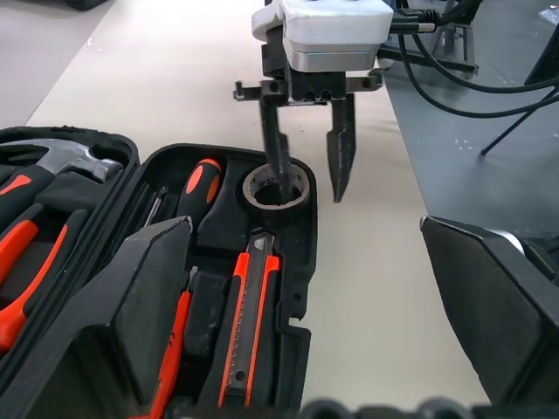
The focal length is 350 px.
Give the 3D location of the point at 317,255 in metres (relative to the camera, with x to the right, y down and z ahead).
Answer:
(0.027, 0.032, 0.250)

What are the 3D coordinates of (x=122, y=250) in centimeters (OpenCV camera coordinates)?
(-3.5, 0.9, 7.5)

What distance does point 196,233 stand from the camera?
0.783ft

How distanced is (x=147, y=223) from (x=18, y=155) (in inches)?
5.70

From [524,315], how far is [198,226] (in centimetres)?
20.7

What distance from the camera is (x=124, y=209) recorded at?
9.33 inches

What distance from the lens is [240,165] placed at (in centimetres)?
27.5

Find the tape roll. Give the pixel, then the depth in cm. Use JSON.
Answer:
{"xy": [273, 187], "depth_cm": 26.6}

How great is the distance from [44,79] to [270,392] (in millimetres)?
417

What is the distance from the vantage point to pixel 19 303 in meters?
0.19

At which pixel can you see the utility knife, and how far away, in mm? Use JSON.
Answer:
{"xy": [250, 308], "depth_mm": 203}

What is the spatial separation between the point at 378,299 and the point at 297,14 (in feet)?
0.58

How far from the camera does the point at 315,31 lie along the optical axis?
14.6cm

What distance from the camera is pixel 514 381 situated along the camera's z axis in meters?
0.07

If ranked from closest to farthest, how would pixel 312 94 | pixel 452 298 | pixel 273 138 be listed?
pixel 452 298
pixel 312 94
pixel 273 138

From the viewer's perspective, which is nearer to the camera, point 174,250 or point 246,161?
point 174,250

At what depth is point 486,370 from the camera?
0.07m

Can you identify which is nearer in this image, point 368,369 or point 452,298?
point 452,298

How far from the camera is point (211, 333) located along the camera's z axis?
0.20 metres
